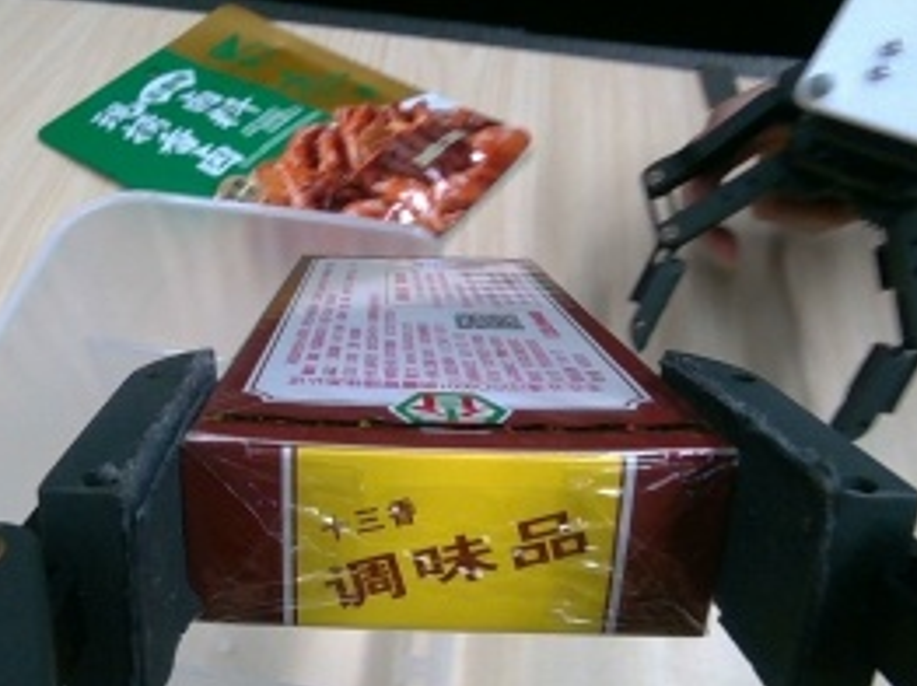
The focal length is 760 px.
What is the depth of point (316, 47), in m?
0.469
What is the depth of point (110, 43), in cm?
47.1
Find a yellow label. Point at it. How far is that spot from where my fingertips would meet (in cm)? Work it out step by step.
Where the fingertips would meet: pixel (436, 408), depth ≈ 11.4 cm
Yellow label: pixel (449, 540), depth ≈ 8.0 cm
Forward = object depth − fingertip depth = 8.0 − 11.4 = -3.4 cm
Right of the fingertips ≈ -0.1 cm
Down from the fingertips ≈ 1.2 cm
Distance = √(forward² + right² + down²) = √((-3.4)² + (-0.1)² + 1.2²) = 3.6 cm
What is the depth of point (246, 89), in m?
0.434
